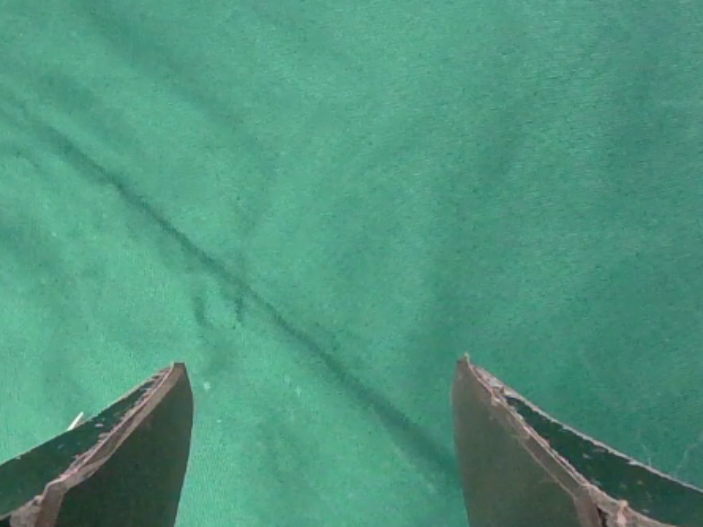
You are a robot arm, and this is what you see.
Input: Say the depth of point <488, 262>. Give it in mm. Answer in a sentence.
Output: Point <488, 262> appears at a camera distance of 206 millimeters.
Input: Between point <430, 125> and point <672, 420>, how far is it (mm)? Answer in a sentence.
Output: The direct distance between point <672, 420> and point <430, 125> works out to 110 millimeters.
Input: Tell me the distance from the viewpoint to point <343, 365>. Give it in mm. Answer in a sentence.
Output: Point <343, 365> appears at a camera distance of 214 millimeters.
Input: Of the two, point <203, 43> and point <672, 420>, which one is farther back? Answer in a sentence.
Output: Comparing point <672, 420> and point <203, 43>, the more distant object is point <203, 43>.
Input: Let me check the distance from point <294, 305> to point <343, 365>. Give it in mm. Answer in a sentence.
Output: From point <294, 305> to point <343, 365> it is 25 millimeters.
Input: What's the depth to point <294, 305> (mm)? Answer in a sentence.
Output: Looking through the camera, point <294, 305> is about 218 millimeters away.
Input: In three-dimensional space, how far apart are point <488, 262> and point <203, 43> (mm)? Tell me briefly.
Output: Straight-line distance, point <488, 262> to point <203, 43>: 120 millimeters.
Input: how far away is point <289, 92> from the camera in this shot
Give it in mm. Answer in a sentence.
Output: From the lens, point <289, 92> is about 223 millimeters away.
